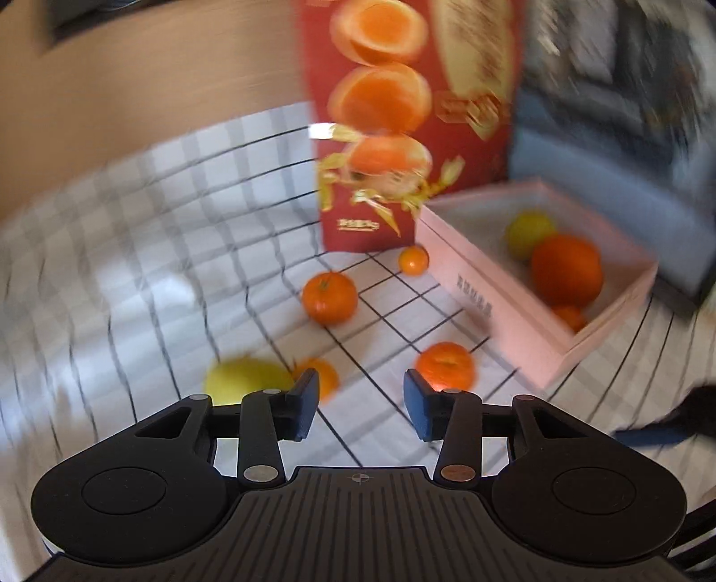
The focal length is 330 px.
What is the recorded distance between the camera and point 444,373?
8.54 inches

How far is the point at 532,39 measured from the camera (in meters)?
0.339

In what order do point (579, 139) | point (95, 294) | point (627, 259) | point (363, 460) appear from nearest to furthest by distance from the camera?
point (363, 460) → point (95, 294) → point (627, 259) → point (579, 139)

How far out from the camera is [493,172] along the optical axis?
359 millimetres

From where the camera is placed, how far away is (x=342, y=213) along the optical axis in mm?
343

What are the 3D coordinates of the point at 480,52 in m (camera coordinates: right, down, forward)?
(0.124, -0.246, 0.257)

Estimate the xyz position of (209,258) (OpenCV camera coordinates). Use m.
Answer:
(-0.137, -0.033, 0.286)

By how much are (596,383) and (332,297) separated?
0.245 meters

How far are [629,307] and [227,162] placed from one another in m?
0.424

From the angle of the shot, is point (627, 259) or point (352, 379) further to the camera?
point (627, 259)

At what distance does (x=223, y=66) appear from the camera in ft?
0.807

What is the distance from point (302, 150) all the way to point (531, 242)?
0.871 feet

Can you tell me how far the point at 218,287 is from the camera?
290 mm

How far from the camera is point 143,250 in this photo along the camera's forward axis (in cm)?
25.4

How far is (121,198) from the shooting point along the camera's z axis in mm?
256

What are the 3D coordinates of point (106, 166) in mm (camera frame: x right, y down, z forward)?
(-236, -120, 231)

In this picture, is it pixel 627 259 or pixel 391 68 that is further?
pixel 627 259

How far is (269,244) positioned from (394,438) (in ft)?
0.718

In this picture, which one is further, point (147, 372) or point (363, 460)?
point (147, 372)

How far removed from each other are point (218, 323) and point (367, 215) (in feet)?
0.604

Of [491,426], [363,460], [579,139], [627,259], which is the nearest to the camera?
[491,426]

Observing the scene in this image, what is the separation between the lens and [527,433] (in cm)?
6.9

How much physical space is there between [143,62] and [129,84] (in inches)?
0.96
